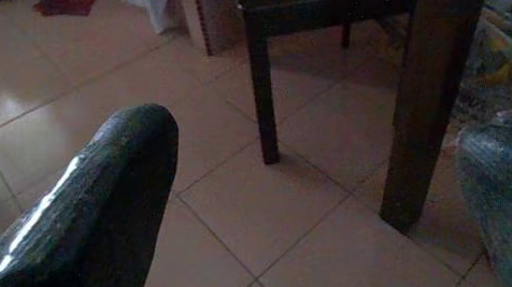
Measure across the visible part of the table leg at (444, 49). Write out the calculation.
Physical span: about 7.5 cm
Opposite edges: (409, 42), (466, 54)
Span in pixels = sqrt((466 - 409)^2 + (54 - 42)^2) = 58 px
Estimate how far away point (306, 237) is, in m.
0.901
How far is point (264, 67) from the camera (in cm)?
84.8
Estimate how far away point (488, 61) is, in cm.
86.0
